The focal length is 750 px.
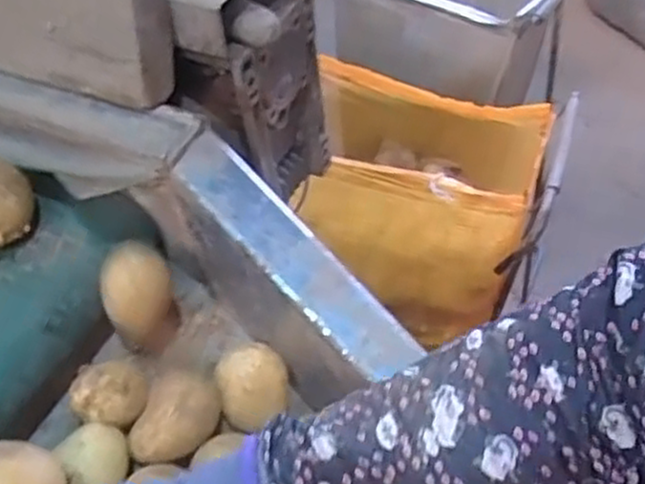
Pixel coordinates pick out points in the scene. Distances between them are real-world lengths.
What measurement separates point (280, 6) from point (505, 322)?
31.3cm

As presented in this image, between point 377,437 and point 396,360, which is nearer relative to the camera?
point 377,437

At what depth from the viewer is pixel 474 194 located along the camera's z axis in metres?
0.810

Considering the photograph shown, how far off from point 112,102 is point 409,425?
305mm

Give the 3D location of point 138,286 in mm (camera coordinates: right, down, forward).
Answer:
(-113, 27, 470)

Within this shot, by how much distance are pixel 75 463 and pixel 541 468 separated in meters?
0.272

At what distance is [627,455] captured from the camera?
11.69 inches

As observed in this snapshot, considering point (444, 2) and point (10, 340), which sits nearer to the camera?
point (10, 340)

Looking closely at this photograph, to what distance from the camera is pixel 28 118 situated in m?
0.511

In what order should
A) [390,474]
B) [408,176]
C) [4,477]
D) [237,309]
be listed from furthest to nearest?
[408,176]
[237,309]
[4,477]
[390,474]

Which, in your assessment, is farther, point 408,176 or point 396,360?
point 408,176

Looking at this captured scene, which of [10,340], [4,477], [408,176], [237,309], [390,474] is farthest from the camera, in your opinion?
[408,176]

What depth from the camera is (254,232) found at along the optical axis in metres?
0.462

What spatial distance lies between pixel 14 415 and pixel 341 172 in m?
0.493

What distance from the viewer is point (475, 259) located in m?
0.997

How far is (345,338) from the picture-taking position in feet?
1.451

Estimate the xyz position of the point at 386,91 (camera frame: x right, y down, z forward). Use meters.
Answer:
(0.085, -0.199, 0.996)

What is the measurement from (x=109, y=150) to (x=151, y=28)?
0.276 ft

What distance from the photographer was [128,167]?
49.9 cm

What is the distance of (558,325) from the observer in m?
0.311

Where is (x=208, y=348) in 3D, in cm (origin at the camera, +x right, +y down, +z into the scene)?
(-8.0, 7.5, 53.7)

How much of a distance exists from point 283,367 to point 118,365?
0.352 ft

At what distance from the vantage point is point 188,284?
0.552 metres
